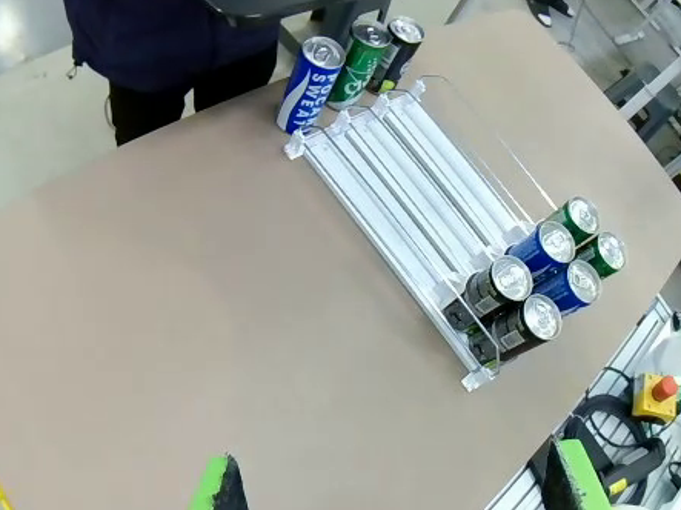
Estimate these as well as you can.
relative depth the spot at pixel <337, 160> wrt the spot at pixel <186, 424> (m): 0.19
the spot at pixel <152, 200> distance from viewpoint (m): 0.61
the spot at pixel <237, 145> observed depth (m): 0.68
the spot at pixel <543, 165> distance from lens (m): 0.86
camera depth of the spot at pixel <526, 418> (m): 0.65
